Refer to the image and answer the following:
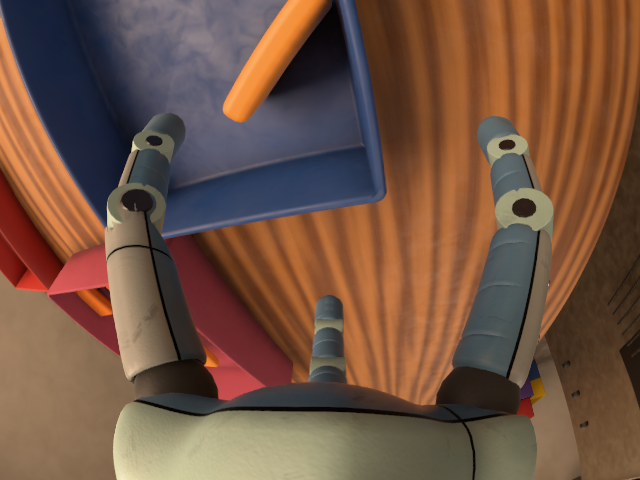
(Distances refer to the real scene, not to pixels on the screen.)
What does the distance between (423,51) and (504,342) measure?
1.052 ft

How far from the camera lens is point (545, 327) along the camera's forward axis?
0.66 meters

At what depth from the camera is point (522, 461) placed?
2.9 cm

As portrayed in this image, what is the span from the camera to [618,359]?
76.2cm

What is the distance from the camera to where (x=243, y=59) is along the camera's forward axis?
0.26 meters

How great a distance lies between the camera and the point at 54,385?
2.05 meters

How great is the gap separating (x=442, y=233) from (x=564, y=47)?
0.34m

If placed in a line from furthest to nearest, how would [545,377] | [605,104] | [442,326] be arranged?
[545,377], [442,326], [605,104]

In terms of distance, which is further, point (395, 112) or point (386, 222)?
point (386, 222)

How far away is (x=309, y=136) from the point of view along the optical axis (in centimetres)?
32.8

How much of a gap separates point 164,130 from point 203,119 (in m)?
0.26

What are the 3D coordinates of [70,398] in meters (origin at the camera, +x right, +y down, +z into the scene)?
(-3.106, 1.973, 2.201)

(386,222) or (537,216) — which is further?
(386,222)

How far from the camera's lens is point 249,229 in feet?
1.46

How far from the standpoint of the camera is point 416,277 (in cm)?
50.8

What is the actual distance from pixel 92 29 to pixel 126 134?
164 mm

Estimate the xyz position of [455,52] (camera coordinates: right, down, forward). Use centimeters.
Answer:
(15.4, -21.3, 25.1)

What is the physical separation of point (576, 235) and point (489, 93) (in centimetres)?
38.1

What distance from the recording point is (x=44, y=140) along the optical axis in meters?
0.32

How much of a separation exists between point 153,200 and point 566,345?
2.17 metres

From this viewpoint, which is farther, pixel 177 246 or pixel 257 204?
pixel 177 246

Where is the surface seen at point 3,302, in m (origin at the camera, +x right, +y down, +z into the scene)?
(-3.460, 0.683, 1.681)

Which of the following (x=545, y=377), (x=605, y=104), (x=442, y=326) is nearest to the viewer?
(x=605, y=104)
